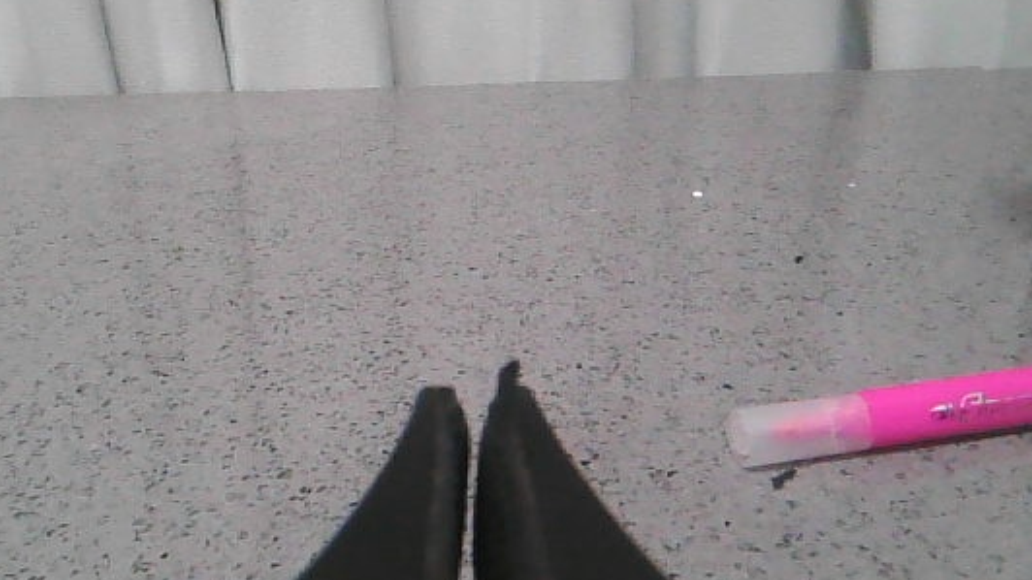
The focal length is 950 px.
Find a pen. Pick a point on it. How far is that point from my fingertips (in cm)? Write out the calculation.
Where the fingertips would meet: at (471, 454), depth ≈ 11.6 cm
Pen: at (937, 408), depth ≈ 26.3 cm
Forward = object depth - fingertip depth = 26.3 - 11.6 = 14.7 cm
Right of the fingertips ≈ 12.7 cm
Down from the fingertips ≈ 2.8 cm
Total distance = √(forward² + right² + down²) = √(14.7² + 12.7² + 2.8²) = 19.6 cm
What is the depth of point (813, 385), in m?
0.296
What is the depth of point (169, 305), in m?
0.361
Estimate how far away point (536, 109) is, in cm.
57.5
